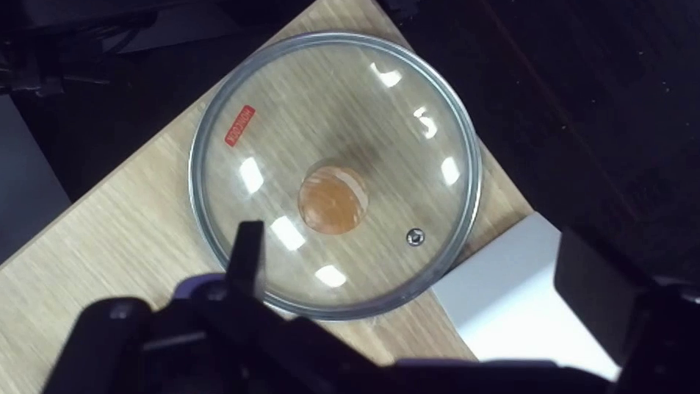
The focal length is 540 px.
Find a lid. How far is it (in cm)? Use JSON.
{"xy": [335, 154], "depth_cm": 33.5}
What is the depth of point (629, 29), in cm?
113.8
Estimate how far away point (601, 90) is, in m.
1.161
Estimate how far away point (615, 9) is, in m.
1.133
